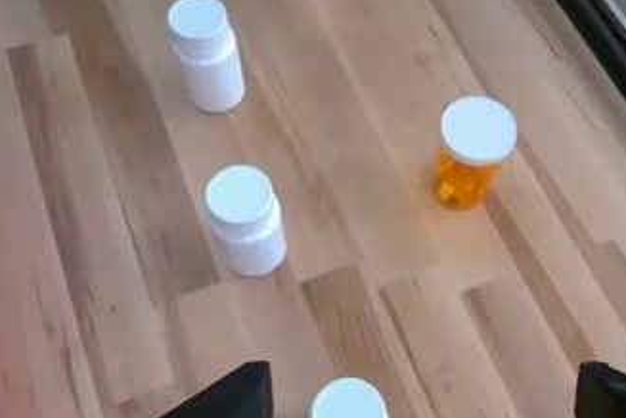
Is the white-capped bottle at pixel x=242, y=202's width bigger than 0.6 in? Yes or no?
Yes
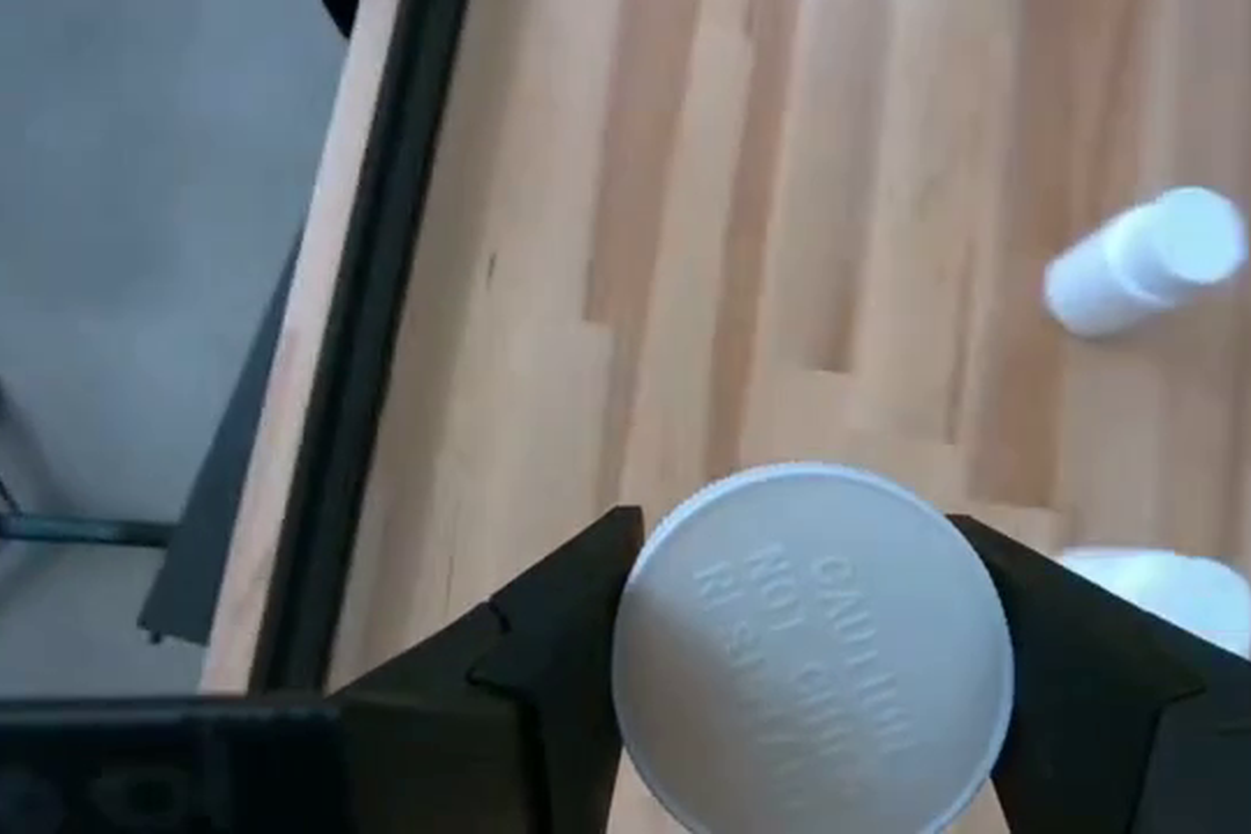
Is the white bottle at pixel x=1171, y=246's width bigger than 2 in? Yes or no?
No
